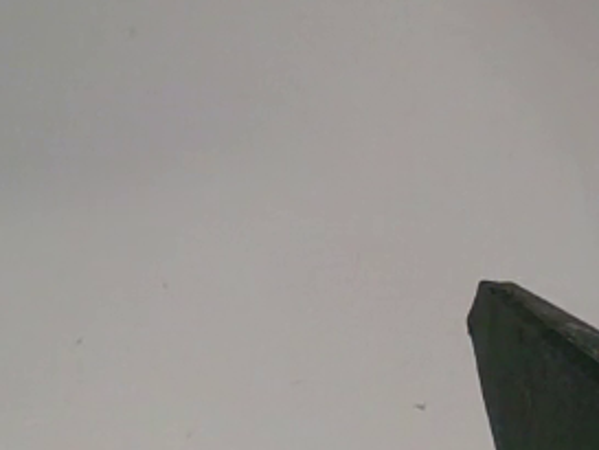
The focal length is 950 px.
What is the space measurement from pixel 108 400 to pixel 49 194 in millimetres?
74

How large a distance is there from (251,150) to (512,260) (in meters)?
0.132

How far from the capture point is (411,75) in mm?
411

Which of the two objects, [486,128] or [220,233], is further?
[486,128]

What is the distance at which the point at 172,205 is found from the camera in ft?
1.132

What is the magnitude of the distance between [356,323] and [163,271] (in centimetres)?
8.4

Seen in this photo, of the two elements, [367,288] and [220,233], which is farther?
[367,288]

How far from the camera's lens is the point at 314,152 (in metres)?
0.380

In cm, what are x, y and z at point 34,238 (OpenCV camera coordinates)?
(-9.2, 0.5, 31.7)

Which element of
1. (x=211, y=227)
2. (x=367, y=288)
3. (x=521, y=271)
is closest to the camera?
(x=211, y=227)

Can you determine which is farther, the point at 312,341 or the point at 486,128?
the point at 486,128

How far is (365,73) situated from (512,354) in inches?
10.85

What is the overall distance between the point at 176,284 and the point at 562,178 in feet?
0.655

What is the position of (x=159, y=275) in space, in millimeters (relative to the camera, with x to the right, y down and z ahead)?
(-51, 18, 338)

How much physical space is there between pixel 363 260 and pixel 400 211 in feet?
0.094

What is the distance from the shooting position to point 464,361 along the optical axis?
0.401 m

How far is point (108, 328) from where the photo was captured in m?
0.326

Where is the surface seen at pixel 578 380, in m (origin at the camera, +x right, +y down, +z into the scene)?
(0.032, 0.018, 0.113)

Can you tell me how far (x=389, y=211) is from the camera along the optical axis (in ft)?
1.292

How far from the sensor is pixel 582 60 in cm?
46.5

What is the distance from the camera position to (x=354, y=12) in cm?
40.1

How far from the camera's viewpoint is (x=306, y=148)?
37.8 centimetres

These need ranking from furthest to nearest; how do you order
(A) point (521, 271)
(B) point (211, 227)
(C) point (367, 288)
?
(A) point (521, 271)
(C) point (367, 288)
(B) point (211, 227)
